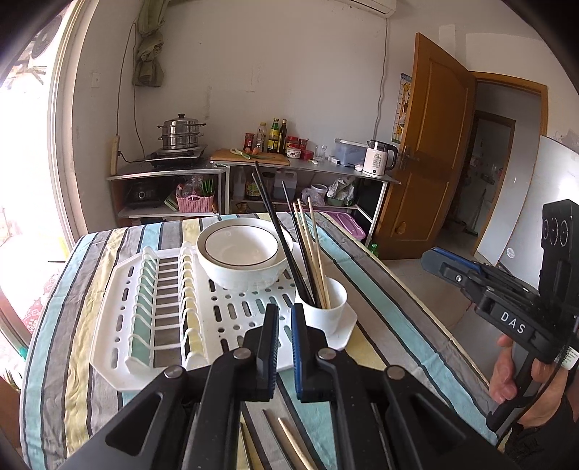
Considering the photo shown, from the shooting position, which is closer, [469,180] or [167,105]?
[167,105]

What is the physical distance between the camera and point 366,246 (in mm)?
1550

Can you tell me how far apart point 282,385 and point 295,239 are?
33.9 cm

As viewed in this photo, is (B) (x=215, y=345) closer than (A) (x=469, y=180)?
Yes

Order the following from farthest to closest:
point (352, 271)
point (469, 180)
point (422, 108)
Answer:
point (469, 180) > point (422, 108) > point (352, 271)

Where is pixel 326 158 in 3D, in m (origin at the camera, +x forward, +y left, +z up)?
(1.541, -0.294, 0.700)

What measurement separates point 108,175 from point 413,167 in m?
1.955

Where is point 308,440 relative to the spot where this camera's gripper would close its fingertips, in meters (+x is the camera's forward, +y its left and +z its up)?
(0.042, -0.022, -0.164)

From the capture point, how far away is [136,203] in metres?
1.103

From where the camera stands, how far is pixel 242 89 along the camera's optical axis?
3.853ft

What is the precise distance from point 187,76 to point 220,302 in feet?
5.050

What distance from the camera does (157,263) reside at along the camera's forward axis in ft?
1.191

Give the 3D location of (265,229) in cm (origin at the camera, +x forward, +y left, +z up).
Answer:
(38.1, 3.7, 4.0)

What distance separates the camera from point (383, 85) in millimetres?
1303

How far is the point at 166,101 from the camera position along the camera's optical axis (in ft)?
3.517

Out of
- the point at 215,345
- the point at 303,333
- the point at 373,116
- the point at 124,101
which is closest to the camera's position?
the point at 303,333

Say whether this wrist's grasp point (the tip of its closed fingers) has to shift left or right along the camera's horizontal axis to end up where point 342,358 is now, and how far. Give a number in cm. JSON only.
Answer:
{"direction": "right", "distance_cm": 2.1}

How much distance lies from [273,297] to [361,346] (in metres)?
0.155

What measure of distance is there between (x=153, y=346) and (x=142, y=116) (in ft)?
5.167

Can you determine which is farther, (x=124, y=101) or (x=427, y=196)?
(x=427, y=196)

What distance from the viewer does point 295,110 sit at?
52.37 inches

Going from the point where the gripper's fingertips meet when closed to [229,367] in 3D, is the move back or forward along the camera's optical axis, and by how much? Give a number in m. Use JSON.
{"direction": "back", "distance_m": 0.061}

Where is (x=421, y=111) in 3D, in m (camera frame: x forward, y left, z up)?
(1.095, -0.928, 0.979)

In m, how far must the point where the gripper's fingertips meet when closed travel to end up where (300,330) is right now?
0.036

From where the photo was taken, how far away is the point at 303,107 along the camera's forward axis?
1.329m

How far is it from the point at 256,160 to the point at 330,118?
773 mm

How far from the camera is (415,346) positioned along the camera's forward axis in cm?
28.9
